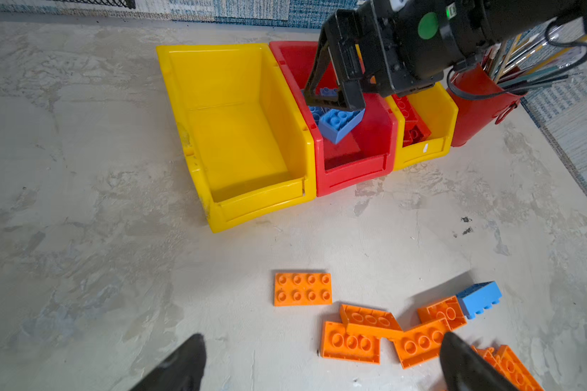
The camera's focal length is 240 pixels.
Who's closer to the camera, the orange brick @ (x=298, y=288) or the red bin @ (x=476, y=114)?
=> The orange brick
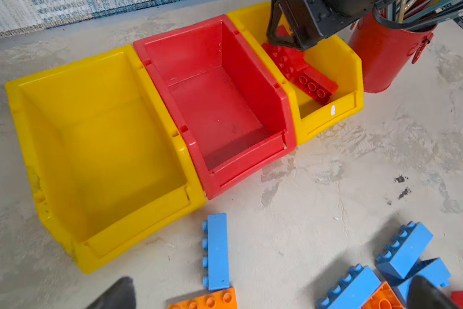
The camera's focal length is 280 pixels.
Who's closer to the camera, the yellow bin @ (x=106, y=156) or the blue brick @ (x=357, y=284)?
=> The blue brick
